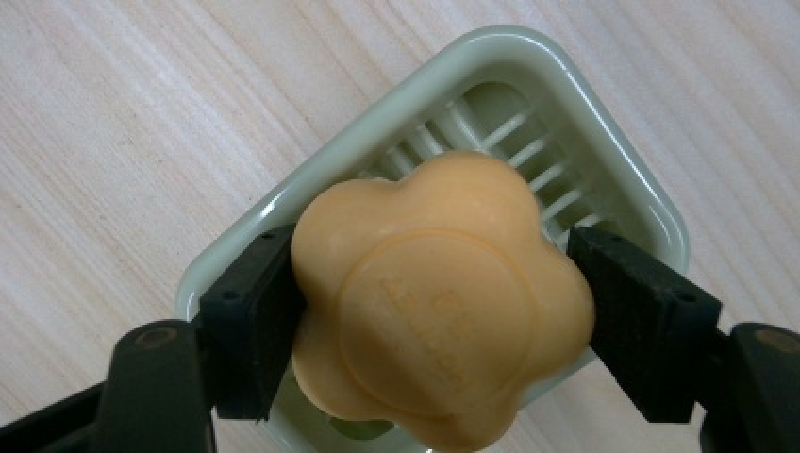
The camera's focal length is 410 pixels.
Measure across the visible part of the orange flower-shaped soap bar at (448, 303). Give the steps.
Actual size ≈ 5.9 cm
Edges: (294, 349), (575, 267)
Apparent size = √((575 - 294)² + (349 - 267)²) = 293 px
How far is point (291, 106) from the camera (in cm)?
13.1
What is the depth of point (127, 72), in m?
0.131
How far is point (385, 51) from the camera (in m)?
0.127
